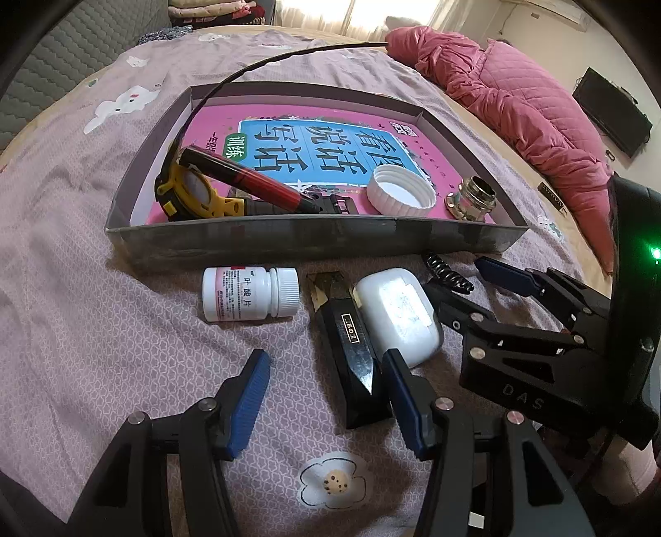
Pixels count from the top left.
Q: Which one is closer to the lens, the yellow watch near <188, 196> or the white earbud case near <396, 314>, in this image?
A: The yellow watch.
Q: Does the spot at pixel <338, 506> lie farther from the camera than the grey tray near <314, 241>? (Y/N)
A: N.
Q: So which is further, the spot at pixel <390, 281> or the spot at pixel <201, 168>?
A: The spot at pixel <390, 281>.
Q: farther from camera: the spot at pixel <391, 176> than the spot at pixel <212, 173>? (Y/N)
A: Y.
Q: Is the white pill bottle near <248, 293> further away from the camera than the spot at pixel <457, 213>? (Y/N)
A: N.
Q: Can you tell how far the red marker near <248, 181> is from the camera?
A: About 111 millimetres.
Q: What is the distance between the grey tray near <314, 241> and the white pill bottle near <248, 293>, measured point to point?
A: About 43 millimetres.
